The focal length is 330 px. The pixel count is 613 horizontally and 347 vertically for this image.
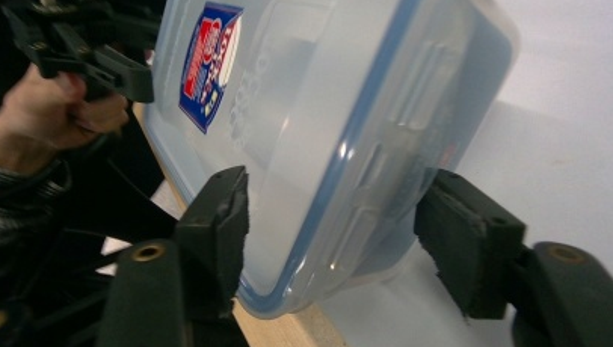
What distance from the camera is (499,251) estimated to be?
69 mm

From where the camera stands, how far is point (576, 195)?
116mm

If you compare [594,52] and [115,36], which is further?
[115,36]

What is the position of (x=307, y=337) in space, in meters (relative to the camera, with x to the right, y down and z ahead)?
(0.000, 0.081, 0.162)

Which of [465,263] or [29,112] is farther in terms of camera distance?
[29,112]

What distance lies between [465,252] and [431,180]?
24 millimetres

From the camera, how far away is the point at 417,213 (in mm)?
95

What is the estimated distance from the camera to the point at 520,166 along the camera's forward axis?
130 mm

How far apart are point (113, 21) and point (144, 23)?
0.080ft

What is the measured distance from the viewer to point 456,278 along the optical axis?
78 mm

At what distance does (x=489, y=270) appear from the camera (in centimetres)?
7.0

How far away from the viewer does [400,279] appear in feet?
0.467

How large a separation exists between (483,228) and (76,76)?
263mm

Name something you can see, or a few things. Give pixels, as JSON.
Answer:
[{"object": "container", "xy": [317, 119]}]

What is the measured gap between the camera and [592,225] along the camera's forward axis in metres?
0.110

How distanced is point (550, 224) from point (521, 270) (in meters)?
0.067

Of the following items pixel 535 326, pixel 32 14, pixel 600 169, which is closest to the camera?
pixel 535 326

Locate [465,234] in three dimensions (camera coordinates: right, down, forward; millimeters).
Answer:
(36, 14, 74)
